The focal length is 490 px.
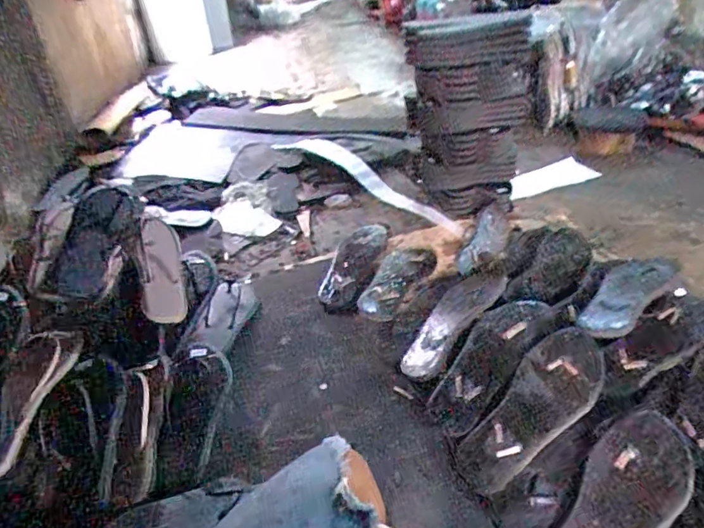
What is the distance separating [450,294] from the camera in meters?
0.87

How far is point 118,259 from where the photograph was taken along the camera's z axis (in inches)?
31.70

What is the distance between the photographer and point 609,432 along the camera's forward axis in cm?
58.0

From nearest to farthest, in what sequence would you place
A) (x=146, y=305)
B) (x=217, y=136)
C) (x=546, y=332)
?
(x=546, y=332)
(x=146, y=305)
(x=217, y=136)

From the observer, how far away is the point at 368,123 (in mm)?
1814

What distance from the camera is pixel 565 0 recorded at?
1.78 meters

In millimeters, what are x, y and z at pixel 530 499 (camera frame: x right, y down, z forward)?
(212, 280, 583)

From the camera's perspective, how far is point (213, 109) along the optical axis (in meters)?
1.97

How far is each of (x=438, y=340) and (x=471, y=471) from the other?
209mm

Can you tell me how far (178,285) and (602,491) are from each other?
0.66 metres

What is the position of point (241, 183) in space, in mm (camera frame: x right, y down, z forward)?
(-331, -240, 1464)

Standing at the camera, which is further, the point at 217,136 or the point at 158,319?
the point at 217,136

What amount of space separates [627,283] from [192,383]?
67.0 centimetres

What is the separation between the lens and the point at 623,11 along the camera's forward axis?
1.45 meters

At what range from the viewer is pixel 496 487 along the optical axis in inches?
23.87

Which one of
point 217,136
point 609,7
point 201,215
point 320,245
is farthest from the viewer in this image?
point 217,136

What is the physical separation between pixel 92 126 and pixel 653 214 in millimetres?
1720

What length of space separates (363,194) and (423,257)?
37.6 cm

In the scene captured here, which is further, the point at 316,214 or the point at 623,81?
the point at 623,81

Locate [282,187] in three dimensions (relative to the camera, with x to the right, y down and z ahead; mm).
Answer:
(-201, -219, 1406)

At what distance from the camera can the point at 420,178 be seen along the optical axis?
4.292ft

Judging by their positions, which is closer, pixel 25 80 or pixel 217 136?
pixel 25 80

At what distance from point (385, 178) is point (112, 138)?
3.434 feet
